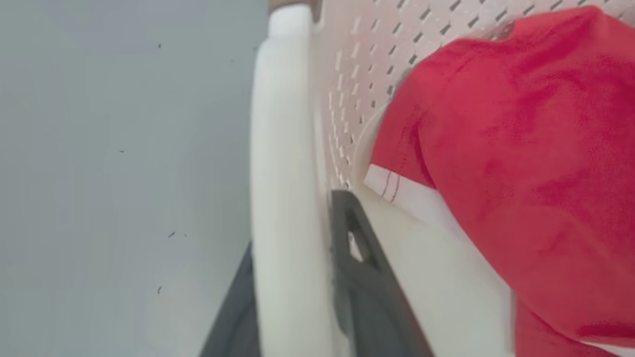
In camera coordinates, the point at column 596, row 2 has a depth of 190 mm.
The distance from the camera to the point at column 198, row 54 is 255 mm.
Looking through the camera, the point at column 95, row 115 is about 254 mm away.
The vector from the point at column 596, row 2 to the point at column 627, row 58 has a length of 28 mm.
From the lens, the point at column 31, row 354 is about 233 mm away.
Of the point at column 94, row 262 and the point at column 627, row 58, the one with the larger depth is the point at column 94, row 262.
